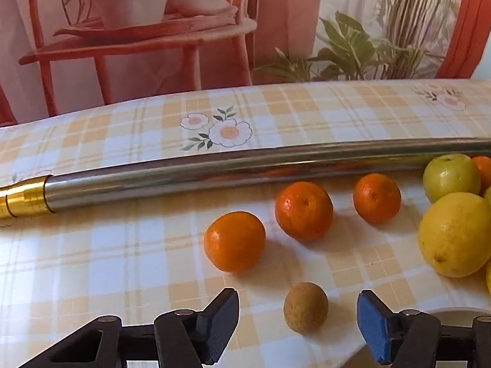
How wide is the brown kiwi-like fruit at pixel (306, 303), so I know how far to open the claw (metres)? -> ~0.025 m
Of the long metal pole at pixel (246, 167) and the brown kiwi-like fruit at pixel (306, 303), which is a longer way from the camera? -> the long metal pole
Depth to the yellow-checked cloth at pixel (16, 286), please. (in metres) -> ~0.188 m
